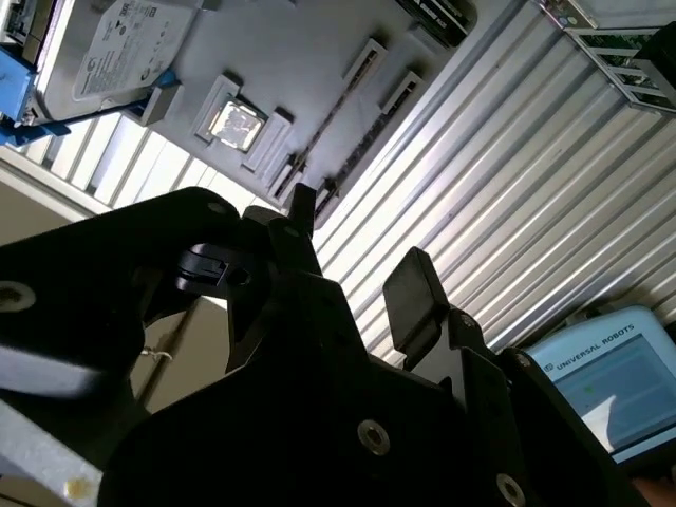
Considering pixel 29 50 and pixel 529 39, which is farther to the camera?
pixel 529 39

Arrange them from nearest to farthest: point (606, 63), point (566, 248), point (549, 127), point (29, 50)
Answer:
point (29, 50) < point (606, 63) < point (549, 127) < point (566, 248)

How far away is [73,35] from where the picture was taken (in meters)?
0.188

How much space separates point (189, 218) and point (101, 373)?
0.149 ft

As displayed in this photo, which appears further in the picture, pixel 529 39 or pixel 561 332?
pixel 561 332

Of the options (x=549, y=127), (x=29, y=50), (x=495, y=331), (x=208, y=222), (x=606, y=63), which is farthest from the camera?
(x=495, y=331)

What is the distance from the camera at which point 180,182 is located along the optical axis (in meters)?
0.368

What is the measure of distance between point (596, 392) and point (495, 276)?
0.559 feet

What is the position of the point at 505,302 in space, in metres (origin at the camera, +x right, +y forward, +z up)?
(0.172, 0.425, -0.051)

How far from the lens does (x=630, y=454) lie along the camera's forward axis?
48.5 centimetres

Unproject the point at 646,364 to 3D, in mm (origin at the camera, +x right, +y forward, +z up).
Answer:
(310, 413, -112)

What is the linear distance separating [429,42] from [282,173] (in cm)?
14.8

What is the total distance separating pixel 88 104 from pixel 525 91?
308mm

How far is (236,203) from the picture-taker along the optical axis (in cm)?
37.7

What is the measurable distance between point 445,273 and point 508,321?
9.5cm

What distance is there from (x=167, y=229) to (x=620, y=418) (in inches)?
21.26

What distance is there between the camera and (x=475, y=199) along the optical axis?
0.372 metres

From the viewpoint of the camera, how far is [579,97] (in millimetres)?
330

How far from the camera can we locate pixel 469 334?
11.7 cm

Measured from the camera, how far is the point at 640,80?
0.935 feet

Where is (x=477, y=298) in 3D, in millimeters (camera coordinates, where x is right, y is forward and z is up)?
(143, 422, -46)

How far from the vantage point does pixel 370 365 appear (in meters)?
0.077
